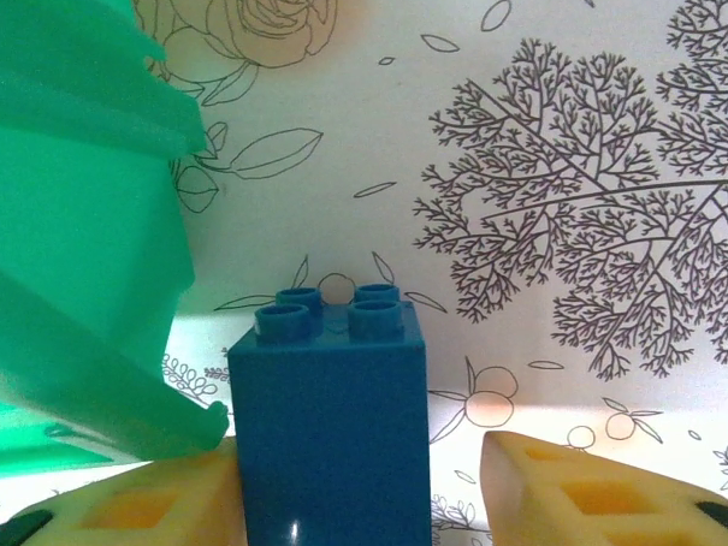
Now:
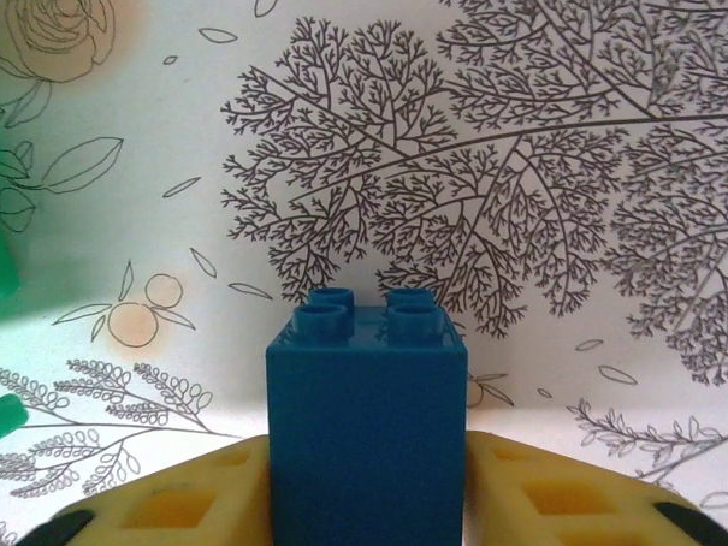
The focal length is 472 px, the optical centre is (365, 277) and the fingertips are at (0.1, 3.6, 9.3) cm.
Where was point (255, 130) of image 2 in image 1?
[461, 143]
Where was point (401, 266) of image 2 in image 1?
[580, 296]
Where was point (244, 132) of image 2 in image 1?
[449, 144]
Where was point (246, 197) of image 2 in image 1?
[438, 209]
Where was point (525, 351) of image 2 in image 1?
[683, 392]
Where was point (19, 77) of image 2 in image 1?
[227, 57]
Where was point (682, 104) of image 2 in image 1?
out of view
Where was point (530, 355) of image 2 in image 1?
[687, 397]
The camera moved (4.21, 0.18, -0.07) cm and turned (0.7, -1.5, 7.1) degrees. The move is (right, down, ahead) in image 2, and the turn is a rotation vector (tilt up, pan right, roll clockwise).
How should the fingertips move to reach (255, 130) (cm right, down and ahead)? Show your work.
Same point in image 1: (461, 143)
Lens distortion: small
With the camera's turn undone = (461, 143) rotated by (-0.7, 1.5, -7.1) degrees = (457, 137)
Shift in x = 457 - 255 = 202 px
Pixels from centre = 457 - 365 = 92 px
Depth = (focal length * move right - pixels from centre * move ahead) / shift = (472 * 4.21 - 92 * (-0.07)) / 202 = (1987.12 - (-6.44)) / 202 = 1993.56 / 202 = 9.9 cm
Right of the camera = (x - centre x) * depth / focal length = (255 - 365) * 9.9 / 472 = -2.3 cm
Down from the camera = (y - centre y) * depth / focal length = (130 - 277) * 9.9 / 472 = -3.1 cm
Offset = (right, down, depth) - fingertips = (-2.3, -3.1, 9.9) - (0.1, 3.6, 9.3) = (-2.4, -6.7, 0.6) cm
Is that point where the fingertips would close? no
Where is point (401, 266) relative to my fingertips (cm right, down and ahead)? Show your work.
Same point in image 1: (580, 296)
Lens distortion: small
With the camera's turn undone = (580, 296) rotated by (-0.7, 1.5, -7.1) degrees = (596, 274)
Shift in x = 596 - 401 = 195 px
Pixels from centre = 596 - 365 = 231 px
Depth = (focal length * move right - pixels from centre * move ahead) / shift = (472 * 4.21 - 231 * (-0.07)) / 195 = (1987.12 - (-16.17)) / 195 = 2003.29 / 195 = 10.3 cm
Right of the camera = (x - centre x) * depth / focal length = (401 - 365) * 10.3 / 472 = 0.8 cm
Down from the camera = (y - centre y) * depth / focal length = (266 - 277) * 10.3 / 472 = -0.2 cm
Offset = (right, down, depth) - fingertips = (0.8, -0.2, 10.3) - (0.1, 3.6, 9.3) = (0.7, -3.8, 1.0) cm
Is that point where the fingertips would close? no
